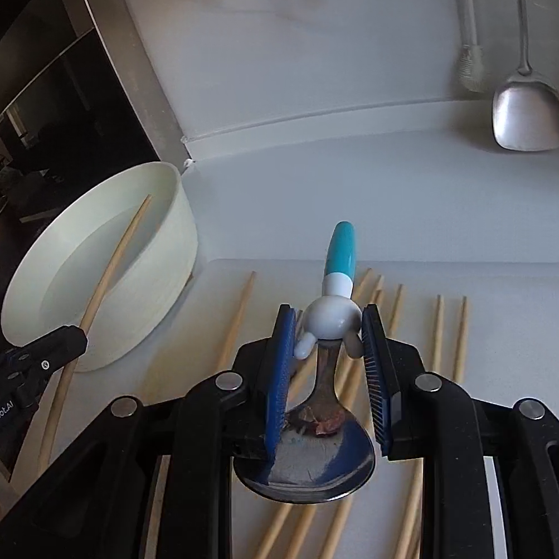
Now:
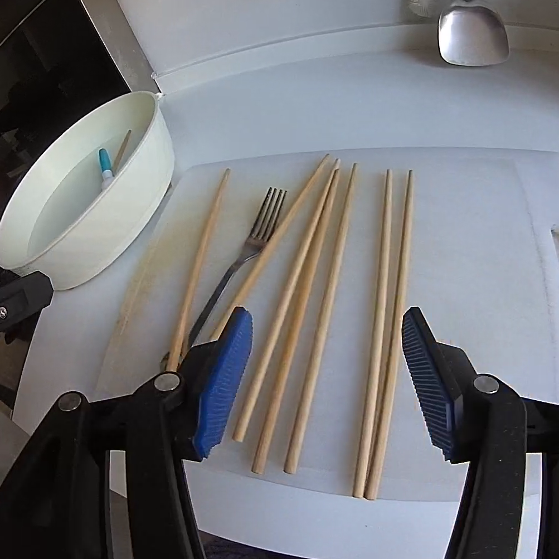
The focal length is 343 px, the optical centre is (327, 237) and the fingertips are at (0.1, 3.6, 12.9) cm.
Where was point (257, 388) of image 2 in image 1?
[268, 545]
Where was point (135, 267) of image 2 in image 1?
[147, 368]
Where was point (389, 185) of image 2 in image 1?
[440, 315]
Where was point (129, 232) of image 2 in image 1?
[150, 317]
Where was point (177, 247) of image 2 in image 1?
[191, 359]
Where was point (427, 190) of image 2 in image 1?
[481, 320]
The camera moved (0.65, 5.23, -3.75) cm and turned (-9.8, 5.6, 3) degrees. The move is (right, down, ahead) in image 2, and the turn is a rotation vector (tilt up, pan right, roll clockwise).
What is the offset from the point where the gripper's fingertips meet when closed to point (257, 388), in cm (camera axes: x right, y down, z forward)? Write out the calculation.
Same point in image 1: (268, 545)
Lens distortion: too large to triangulate
Depth ~ 19.6 cm
Right of the camera ~ -4.4 cm
Down from the camera ~ 9.4 cm
From the fingertips = (right, down, depth) - fingertips = (-4.4, 9.4, 19.6) - (0.1, 3.6, 12.9) = (-4.5, 5.8, 6.7) cm
Between the fingers? no
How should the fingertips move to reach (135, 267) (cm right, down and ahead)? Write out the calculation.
Same point in image 1: (147, 368)
Lens distortion: too large to triangulate
Depth ~ 29.6 cm
Right of the camera ~ -18.8 cm
Down from the camera ~ 2.9 cm
From the fingertips = (right, down, depth) - fingertips = (-18.8, 2.9, 29.6) - (0.1, 3.6, 12.9) = (-18.9, -0.7, 16.7) cm
Between the fingers? no
